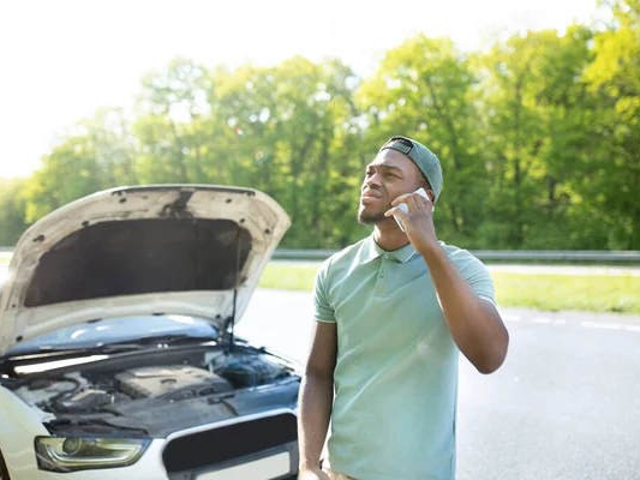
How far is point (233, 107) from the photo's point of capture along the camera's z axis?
37.5 m

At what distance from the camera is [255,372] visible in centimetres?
382

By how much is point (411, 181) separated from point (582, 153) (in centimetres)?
2710

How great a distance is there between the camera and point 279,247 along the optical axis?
33.5m

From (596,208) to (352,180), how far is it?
1294 centimetres

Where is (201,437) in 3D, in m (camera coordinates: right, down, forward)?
(-0.55, 0.92, 2.85)

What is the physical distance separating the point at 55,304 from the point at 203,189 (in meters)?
1.10

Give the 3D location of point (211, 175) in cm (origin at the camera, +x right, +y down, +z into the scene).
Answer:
(-675, -402, 3818)

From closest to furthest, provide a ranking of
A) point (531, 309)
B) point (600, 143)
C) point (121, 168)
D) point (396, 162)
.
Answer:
point (396, 162)
point (531, 309)
point (600, 143)
point (121, 168)

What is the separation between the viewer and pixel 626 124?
25039 mm

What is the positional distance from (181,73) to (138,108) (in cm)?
372

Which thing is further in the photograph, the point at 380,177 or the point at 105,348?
the point at 105,348

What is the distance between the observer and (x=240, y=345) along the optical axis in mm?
4213

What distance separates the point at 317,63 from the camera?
36695 mm

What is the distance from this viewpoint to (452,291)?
1450 mm

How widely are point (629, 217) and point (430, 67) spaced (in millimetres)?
11392

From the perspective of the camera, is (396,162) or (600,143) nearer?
(396,162)

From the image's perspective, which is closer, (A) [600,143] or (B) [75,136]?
(A) [600,143]

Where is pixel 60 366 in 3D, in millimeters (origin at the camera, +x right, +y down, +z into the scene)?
(-1507, 736, 3563)

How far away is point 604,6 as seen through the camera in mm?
25054

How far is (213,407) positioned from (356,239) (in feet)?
98.4

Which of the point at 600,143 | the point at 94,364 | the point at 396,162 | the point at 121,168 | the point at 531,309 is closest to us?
the point at 396,162

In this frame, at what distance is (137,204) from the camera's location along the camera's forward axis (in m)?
3.33
